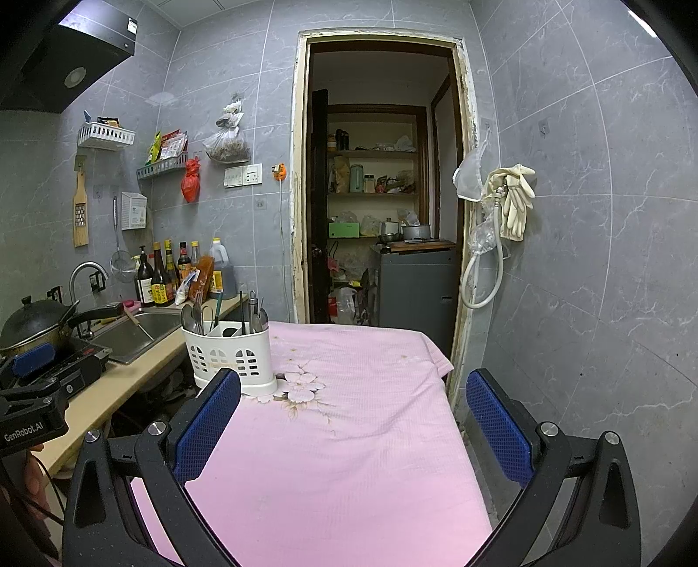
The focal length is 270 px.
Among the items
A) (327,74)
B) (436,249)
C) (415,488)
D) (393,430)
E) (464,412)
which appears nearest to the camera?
(415,488)

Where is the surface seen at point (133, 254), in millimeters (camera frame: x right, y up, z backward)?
(-974, 175, -901)

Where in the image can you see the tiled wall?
[589,284]

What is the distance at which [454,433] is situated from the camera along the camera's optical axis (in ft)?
1.194

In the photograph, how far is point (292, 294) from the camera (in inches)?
43.16

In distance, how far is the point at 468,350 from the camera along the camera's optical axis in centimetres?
111.4

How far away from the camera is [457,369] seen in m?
1.156

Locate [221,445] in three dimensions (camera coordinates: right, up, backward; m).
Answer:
(-0.199, -0.235, -0.329)

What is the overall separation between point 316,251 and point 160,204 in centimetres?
107.5

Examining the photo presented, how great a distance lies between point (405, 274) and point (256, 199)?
2.766 feet

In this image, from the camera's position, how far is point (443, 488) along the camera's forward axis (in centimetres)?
26.6

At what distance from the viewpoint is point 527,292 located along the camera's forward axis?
2.543 ft

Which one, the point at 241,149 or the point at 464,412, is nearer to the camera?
the point at 241,149

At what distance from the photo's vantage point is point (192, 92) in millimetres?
840

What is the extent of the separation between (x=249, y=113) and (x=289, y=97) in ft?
0.594

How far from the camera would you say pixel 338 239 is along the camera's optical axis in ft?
7.619

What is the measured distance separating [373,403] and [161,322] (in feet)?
2.874

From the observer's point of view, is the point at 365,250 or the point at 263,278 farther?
the point at 365,250
